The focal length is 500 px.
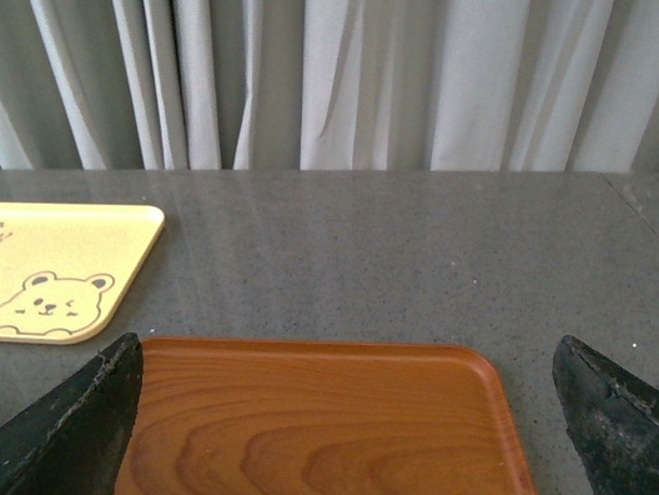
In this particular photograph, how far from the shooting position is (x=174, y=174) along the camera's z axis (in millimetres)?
691

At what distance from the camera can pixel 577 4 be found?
550 millimetres

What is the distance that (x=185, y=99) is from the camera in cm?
64.8

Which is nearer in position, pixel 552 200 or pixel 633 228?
pixel 633 228

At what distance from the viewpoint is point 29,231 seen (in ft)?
1.866

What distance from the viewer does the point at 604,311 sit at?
465 millimetres

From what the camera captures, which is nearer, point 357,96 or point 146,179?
point 357,96

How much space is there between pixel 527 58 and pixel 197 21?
0.397 metres

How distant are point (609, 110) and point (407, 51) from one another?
0.273 m

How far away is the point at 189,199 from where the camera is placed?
0.631m

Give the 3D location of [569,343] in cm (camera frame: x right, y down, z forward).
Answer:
(4.7, 1.9, 9.9)

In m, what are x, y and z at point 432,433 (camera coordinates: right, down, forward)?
(0.072, 0.131, 0.355)

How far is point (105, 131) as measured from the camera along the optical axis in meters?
0.691

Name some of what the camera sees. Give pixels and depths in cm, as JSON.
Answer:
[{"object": "pale curtain", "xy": [320, 43], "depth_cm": 59.0}]

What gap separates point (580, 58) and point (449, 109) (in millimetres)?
157

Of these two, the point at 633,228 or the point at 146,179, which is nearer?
the point at 633,228

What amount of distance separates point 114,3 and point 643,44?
62.9 cm

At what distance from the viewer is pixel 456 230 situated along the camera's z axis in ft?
1.889
